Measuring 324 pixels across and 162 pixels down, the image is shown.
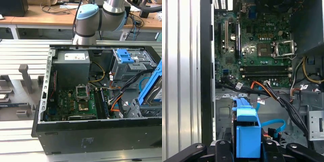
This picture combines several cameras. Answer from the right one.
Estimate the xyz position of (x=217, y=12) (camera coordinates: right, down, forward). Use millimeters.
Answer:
(-82, -215, 419)

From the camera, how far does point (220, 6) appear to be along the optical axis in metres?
0.397

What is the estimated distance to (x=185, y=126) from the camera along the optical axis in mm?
414

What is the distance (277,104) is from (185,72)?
1.033 ft

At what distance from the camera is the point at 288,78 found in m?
0.431

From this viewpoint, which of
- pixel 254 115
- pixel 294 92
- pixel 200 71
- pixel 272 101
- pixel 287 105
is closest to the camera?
pixel 254 115

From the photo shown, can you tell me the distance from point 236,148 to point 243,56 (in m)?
0.339

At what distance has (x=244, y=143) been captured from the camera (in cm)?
10.8

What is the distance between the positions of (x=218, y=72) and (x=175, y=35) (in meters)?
0.191

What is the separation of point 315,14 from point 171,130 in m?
0.511

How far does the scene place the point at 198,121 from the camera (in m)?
0.419

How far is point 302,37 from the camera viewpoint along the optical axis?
37.8 centimetres

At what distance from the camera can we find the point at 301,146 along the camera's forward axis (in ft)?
0.365

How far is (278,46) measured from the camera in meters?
0.431

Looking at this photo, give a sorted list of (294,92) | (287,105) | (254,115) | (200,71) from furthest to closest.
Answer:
(294,92)
(287,105)
(200,71)
(254,115)

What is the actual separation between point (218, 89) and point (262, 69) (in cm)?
15.0

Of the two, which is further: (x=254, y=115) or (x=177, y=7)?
(x=177, y=7)

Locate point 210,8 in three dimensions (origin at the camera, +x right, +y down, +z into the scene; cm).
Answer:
(-6.5, -14.3, 26.3)

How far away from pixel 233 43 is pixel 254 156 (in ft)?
1.181

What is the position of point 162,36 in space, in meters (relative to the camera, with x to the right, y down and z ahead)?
(-0.263, -0.144, 0.420)

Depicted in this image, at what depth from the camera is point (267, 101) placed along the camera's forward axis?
0.441 m

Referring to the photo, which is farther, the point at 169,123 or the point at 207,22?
the point at 169,123
